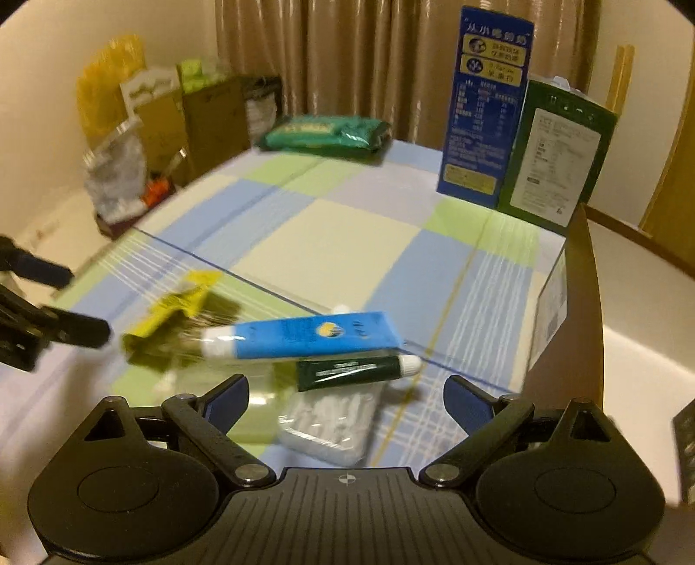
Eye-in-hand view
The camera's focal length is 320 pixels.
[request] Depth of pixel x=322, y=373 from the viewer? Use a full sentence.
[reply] Pixel x=322, y=373 appears at a camera distance of 20.3 centimeters.
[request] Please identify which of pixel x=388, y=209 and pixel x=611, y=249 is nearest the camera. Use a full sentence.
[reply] Between pixel x=388, y=209 and pixel x=611, y=249, the one closer to the camera is pixel x=611, y=249.
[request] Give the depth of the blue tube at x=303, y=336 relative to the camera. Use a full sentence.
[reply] Looking through the camera, the blue tube at x=303, y=336 is about 21.9 centimeters away.
